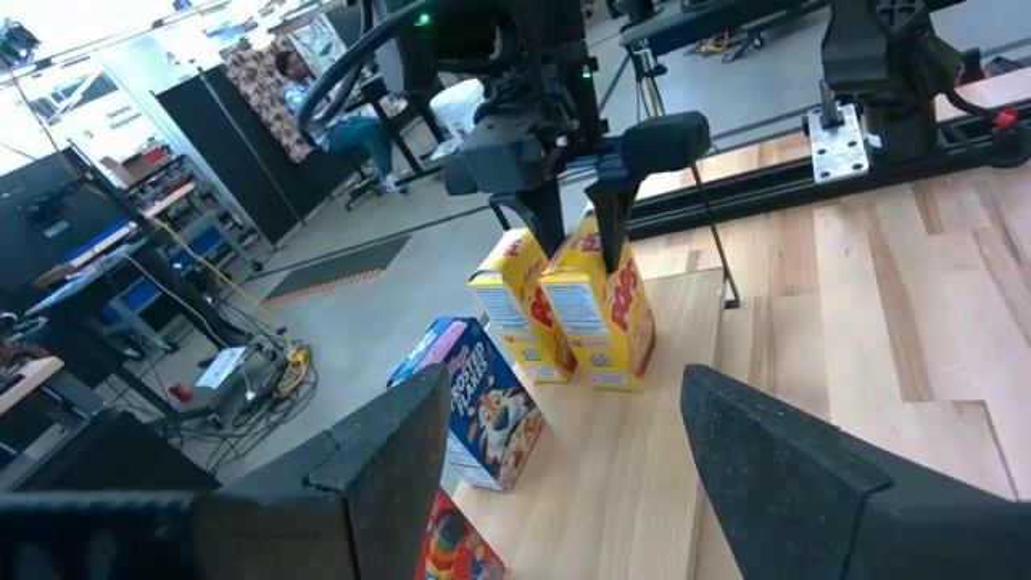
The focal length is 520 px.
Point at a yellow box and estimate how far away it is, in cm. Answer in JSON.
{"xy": [506, 279], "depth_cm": 40.9}
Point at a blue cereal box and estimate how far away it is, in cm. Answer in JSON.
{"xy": [495, 413], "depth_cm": 39.1}
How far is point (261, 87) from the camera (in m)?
4.99
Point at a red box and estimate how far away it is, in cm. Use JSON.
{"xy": [448, 538], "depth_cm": 30.4}
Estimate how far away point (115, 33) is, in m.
4.39
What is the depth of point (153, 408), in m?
2.88
